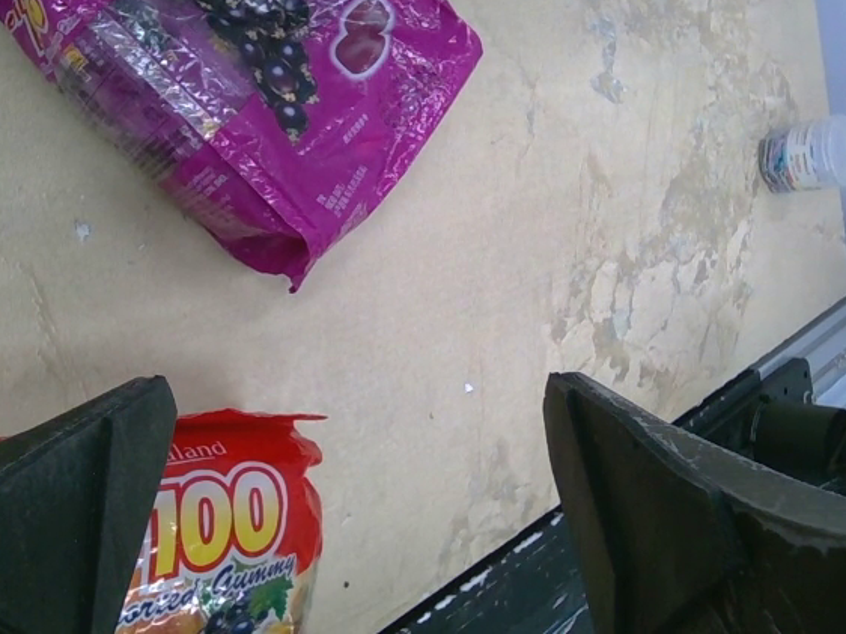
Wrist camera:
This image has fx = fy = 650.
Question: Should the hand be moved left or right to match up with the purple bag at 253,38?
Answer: My answer: left.

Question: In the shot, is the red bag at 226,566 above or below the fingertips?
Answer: In the shot, the red bag at 226,566 is below the fingertips.

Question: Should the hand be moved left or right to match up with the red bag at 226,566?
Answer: My answer: left.

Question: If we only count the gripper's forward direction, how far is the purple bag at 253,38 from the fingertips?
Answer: Around 14.4 cm to go.

